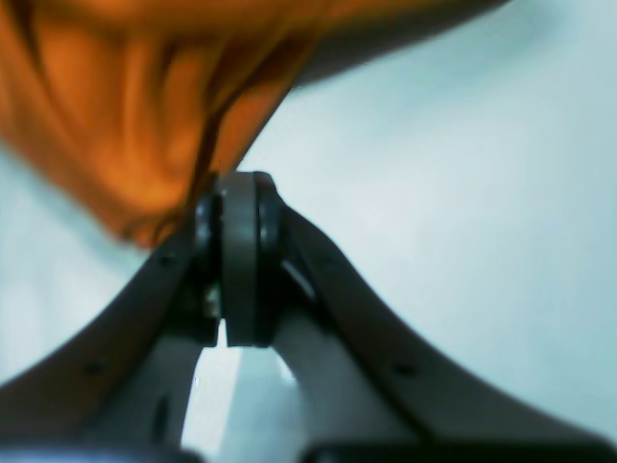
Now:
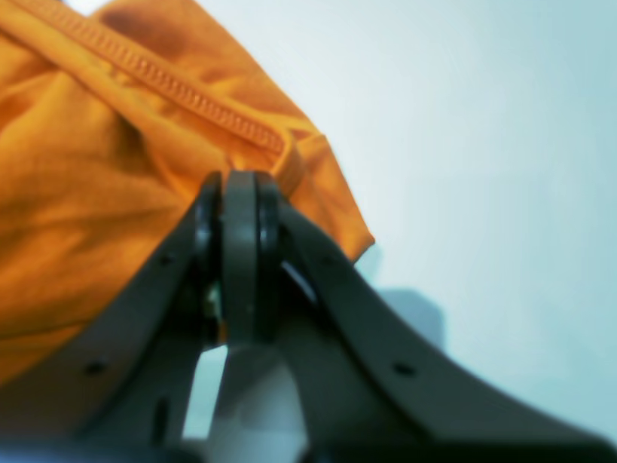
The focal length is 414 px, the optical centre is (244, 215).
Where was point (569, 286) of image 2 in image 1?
out of view
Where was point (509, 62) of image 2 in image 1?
out of view
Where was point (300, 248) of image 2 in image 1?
on the gripper
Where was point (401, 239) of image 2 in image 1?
out of view
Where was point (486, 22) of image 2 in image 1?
out of view
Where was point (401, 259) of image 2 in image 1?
out of view
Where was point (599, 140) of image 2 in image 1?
out of view
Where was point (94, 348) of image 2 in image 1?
on the gripper
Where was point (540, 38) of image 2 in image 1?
out of view
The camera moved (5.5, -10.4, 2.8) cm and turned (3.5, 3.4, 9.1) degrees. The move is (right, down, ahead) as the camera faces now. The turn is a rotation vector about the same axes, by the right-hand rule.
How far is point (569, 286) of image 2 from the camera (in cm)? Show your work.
Same point in image 1: out of view, so can't triangulate
Depth ≈ 12.8 cm
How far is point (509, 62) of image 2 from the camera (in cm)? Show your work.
Same point in image 1: out of view, so can't triangulate
Depth ≈ 13.7 cm
